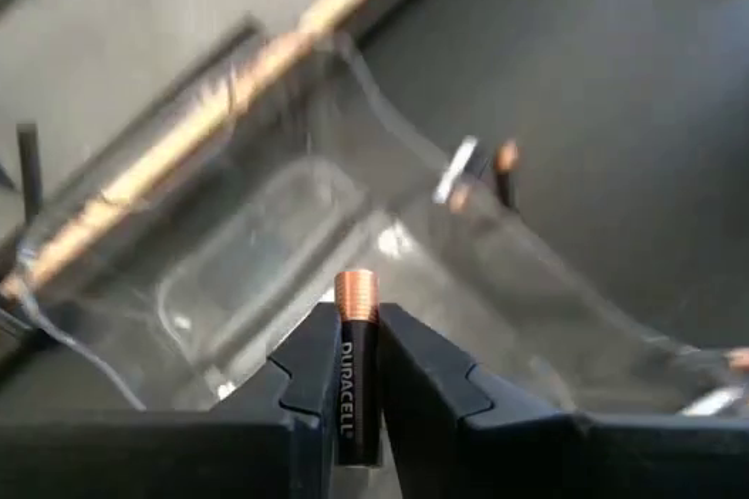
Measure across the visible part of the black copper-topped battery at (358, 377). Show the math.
Physical size ≈ 3.9 cm
Edge pixels: (357, 270), (359, 465)
Apparent size = √((359 − 357)² + (465 − 270)²) = 195 px
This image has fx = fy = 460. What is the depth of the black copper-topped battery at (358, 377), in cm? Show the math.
Distance = focal length × physical size / apparent size = 460 × 3.9 / 195 = 9.2 cm
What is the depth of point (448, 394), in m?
0.06
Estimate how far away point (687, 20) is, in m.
0.33
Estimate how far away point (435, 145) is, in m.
0.31
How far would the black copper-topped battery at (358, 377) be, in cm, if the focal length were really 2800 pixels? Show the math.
Distance = focal length × physical size / apparent size = 2800 × 3.9 / 195 = 56.0 cm
